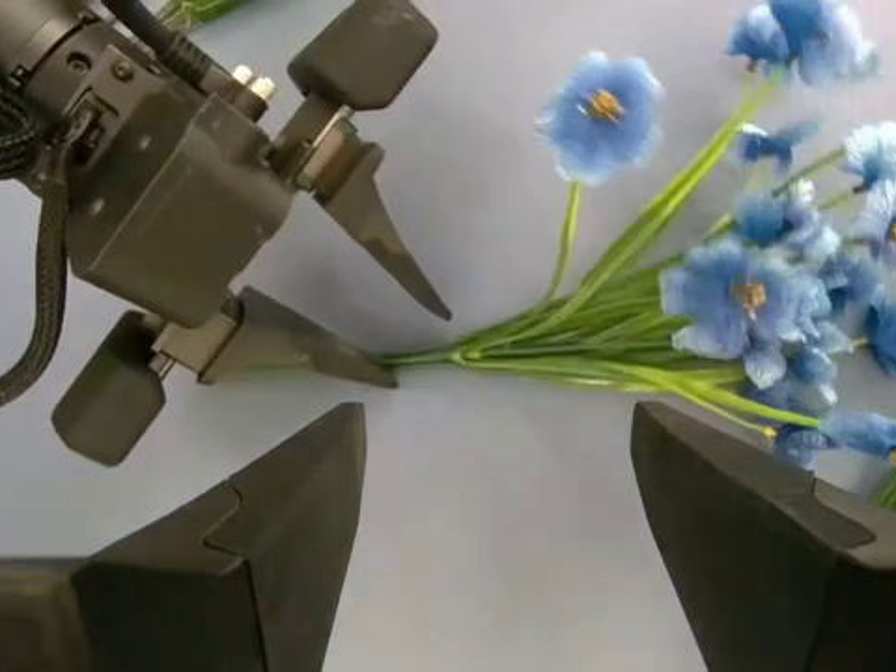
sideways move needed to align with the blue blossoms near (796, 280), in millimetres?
Best guess: 96 millimetres to the right.
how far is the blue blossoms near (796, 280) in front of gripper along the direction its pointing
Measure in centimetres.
Estimated 9 centimetres.
